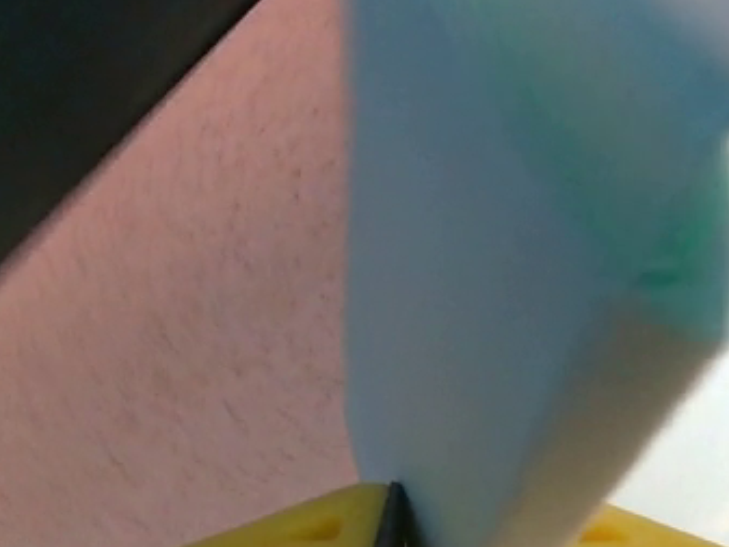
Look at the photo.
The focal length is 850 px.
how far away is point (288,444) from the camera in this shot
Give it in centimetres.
37.9

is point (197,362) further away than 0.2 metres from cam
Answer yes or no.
Yes.

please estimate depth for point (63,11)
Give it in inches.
17.2

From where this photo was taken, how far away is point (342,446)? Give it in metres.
0.369

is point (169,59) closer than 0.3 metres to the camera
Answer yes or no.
No.

